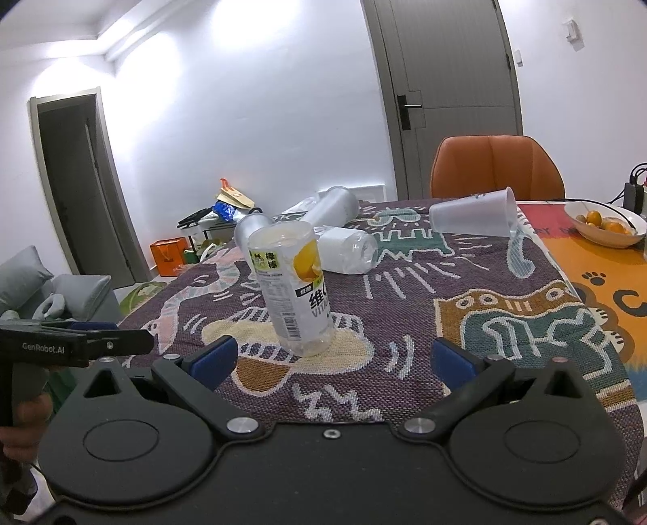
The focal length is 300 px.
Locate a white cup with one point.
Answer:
(472, 218)

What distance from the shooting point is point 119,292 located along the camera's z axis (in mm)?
2585

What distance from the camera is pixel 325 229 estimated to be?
46.2 centimetres

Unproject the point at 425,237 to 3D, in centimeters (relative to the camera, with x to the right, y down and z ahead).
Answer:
(16.8, -5.6, 52.4)

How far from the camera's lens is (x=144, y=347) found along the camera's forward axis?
181mm

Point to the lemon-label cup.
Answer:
(293,290)

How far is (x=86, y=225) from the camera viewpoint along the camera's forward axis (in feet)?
7.746

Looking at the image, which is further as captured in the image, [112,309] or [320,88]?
[320,88]

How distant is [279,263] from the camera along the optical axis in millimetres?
248

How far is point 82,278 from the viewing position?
1.362 m

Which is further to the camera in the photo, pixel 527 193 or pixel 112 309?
pixel 112 309

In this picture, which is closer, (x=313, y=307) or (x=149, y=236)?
(x=313, y=307)

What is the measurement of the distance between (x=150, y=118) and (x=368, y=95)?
1848mm

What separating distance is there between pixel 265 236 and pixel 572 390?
25.1cm

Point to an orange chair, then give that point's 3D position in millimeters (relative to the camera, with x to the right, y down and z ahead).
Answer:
(495, 165), at (549, -346, 866)

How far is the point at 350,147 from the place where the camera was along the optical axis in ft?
6.077

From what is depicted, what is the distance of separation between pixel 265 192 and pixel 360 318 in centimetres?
196.5

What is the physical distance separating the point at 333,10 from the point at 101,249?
3.008 meters

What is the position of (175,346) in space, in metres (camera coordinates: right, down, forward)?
(-0.202, 0.102, 0.345)

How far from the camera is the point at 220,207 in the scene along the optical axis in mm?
2058
